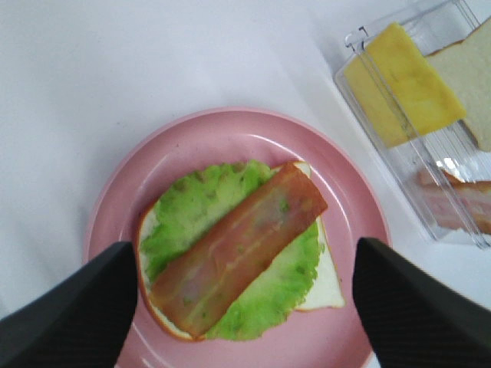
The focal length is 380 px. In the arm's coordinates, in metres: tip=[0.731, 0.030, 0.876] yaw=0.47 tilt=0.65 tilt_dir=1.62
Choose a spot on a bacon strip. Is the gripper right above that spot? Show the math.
Bacon strip: pixel (195, 290)
Going straight down, the gripper lands at: (181, 259)
Error right in the image ~ 0.009 m
Error up in the image ~ -0.018 m
Image right, in the arm's axes = (cos(yaw), sin(yaw)) = (cos(0.47), sin(0.47)) = (0.892, 0.453)
Image up, in the arm's axes = (-sin(yaw), cos(yaw)) = (-0.453, 0.892)
Move = error right * image right + error up * image up = 0.009 * (0.892, 0.453) + (-0.018) * (-0.453, 0.892) = (0.016, -0.012) m
Target = tip + move = (0.731, 0.030) + (0.016, -0.012) = (0.747, 0.018) m
Length of the move = sqrt(0.016**2 + (-0.012)**2) = 0.02000 m
Lined up (within 0.02 m)? 0.02000 >= 0.02, so no
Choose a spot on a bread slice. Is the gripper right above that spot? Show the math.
Bread slice: pixel (462, 64)
Going straight down, the gripper lands at: (181, 259)
Error right in the image ~ 0.242 m
Error up in the image ~ 0.171 m
Image right, in the arm's axes = (cos(yaw), sin(yaw)) = (cos(0.47), sin(0.47)) = (0.892, 0.453)
Image up, in the arm's axes = (-sin(yaw), cos(yaw)) = (-0.453, 0.892)
Move = error right * image right + error up * image up = 0.242 * (0.892, 0.453) + 0.171 * (-0.453, 0.892) = (0.138, 0.262) m
Target = tip + move = (0.731, 0.030) + (0.138, 0.262) = (0.869, 0.292) m
Length of the move = sqrt(0.138**2 + 0.262**2) = 0.296 m
Lined up (within 0.02 m)? 0.296 >= 0.02, so no
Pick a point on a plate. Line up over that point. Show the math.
Plate: pixel (323, 337)
Going straight down, the gripper lands at: (181, 259)
Error right in the image ~ 0.108 m
Error up in the image ~ -0.054 m
Image right, in the arm's axes = (cos(yaw), sin(yaw)) = (cos(0.47), sin(0.47)) = (0.892, 0.453)
Image up, in the arm's axes = (-sin(yaw), cos(yaw)) = (-0.453, 0.892)
Move = error right * image right + error up * image up = 0.108 * (0.892, 0.453) + (-0.054) * (-0.453, 0.892) = (0.121, 0.001) m
Target = tip + move = (0.731, 0.030) + (0.121, 0.001) = (0.852, 0.031) m
Length of the move = sqrt(0.121**2 + 0.001**2) = 0.121 m
Lined up to begin with (within 0.02 m)? 0.121 >= 0.02, so no
